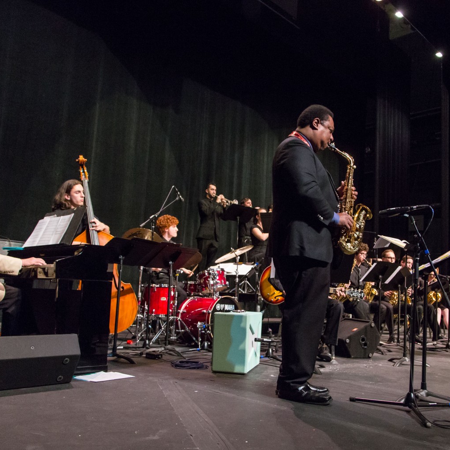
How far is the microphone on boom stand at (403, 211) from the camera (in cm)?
305.1
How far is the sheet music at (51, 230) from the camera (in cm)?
358.2
